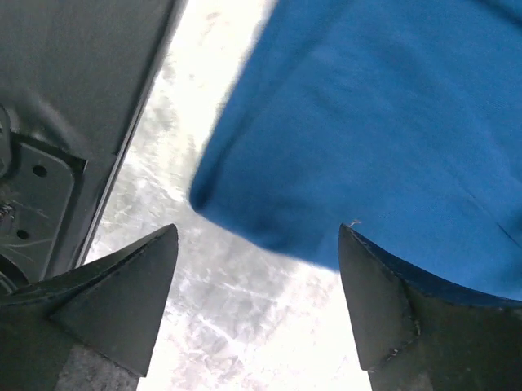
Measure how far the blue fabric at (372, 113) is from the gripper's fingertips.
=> Distance is 0.078 m.
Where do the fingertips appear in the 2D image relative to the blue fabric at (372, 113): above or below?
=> The fingertips appear below the blue fabric at (372, 113) in the 2D image.
